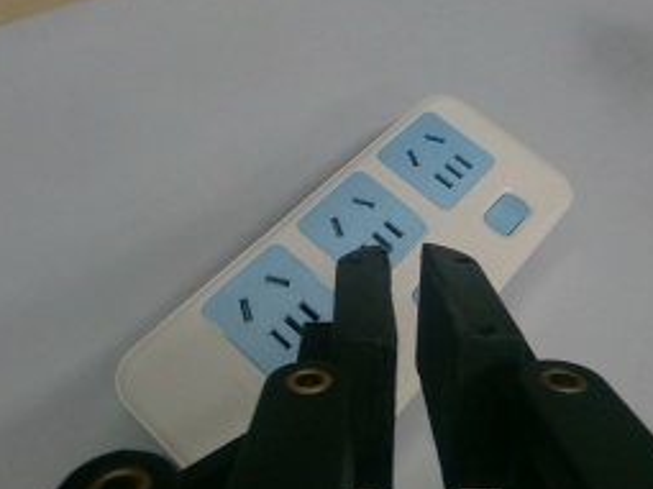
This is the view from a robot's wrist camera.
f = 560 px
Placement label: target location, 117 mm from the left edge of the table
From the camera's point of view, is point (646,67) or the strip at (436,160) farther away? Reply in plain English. Point (646,67) is further away.
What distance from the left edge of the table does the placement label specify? 117 mm
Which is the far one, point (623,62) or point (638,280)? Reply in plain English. Point (623,62), it's more distant.
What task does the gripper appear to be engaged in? The gripper appears to be reaching toward an object on a flat surface, possibly to grasp it or press a button.
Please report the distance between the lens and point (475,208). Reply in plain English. Point (475,208) sits about 0.198 meters away.
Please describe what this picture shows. The picture shows a black gripper with two jaws positioned over a cream-white power strip with light blue socket panels, which rests on a pale grey surface.
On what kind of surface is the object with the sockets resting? On a plain, pale grey surface
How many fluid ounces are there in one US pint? There are 16 US fluid ounces in one US pint.
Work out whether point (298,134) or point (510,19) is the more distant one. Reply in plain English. Point (510,19) is further away.
